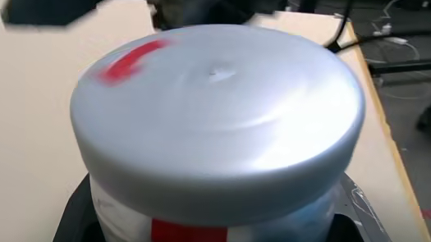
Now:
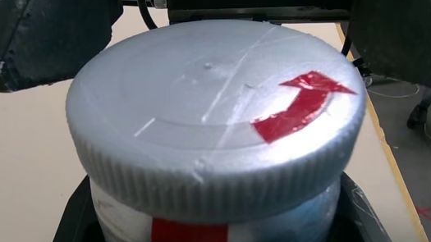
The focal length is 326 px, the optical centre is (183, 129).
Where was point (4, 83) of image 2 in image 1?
moved
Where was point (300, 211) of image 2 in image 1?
on the gripper
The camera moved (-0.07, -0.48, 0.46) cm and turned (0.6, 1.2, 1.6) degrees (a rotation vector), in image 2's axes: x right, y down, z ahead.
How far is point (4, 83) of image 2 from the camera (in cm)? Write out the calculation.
Match in image 1: it moved, so can't triangulate
Depth ≈ 7.8 cm
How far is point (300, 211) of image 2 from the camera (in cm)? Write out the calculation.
Match in image 1: it moves with the camera, so can't triangulate
Depth ≈ 6.4 cm
